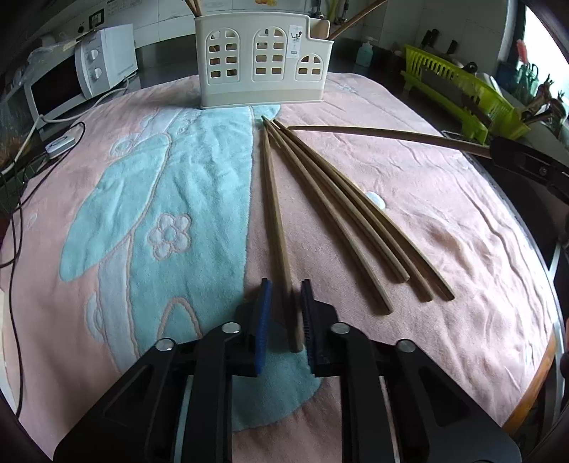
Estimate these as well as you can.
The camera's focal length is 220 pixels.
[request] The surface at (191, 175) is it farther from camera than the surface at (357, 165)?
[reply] nope
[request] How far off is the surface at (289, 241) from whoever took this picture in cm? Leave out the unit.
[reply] 15
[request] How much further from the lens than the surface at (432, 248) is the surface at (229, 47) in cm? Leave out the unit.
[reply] 5
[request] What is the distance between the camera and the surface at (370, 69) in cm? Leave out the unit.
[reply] 73
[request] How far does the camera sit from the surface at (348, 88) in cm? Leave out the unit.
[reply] 38
